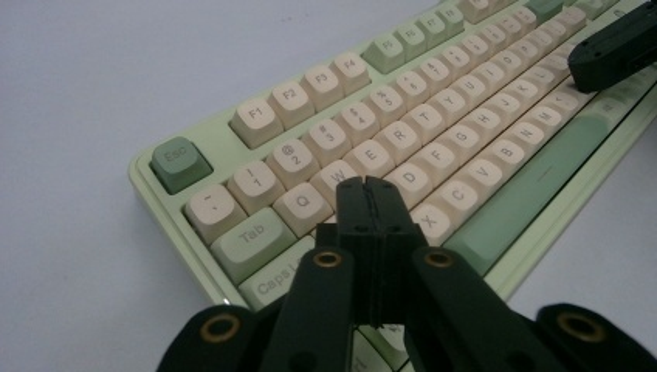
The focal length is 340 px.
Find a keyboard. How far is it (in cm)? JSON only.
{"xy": [445, 110], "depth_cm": 17.0}
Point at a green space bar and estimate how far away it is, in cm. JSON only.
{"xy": [487, 234], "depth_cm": 13.3}
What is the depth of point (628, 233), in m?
0.167
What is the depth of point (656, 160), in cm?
19.5
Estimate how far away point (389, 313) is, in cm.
7.9
